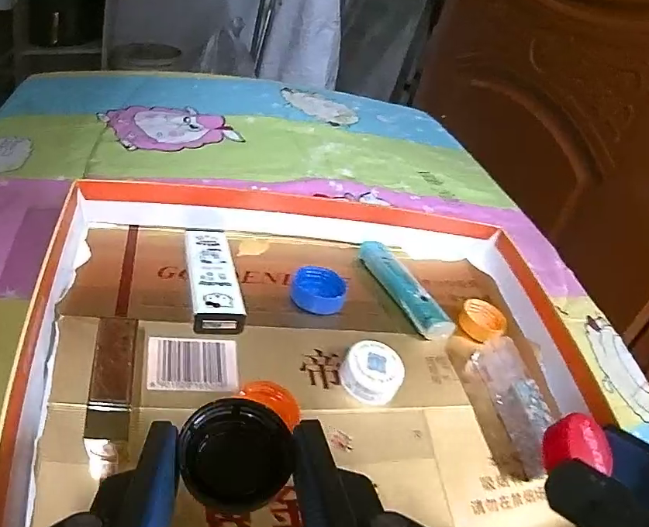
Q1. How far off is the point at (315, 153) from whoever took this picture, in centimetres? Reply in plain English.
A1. The depth at the point at (315, 153) is 43.3cm.

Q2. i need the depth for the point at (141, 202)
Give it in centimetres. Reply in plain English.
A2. The distance from the camera to the point at (141, 202) is 27.1cm.

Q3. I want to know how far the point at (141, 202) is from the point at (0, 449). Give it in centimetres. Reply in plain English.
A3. The point at (141, 202) and the point at (0, 449) sit about 17.7cm from each other.

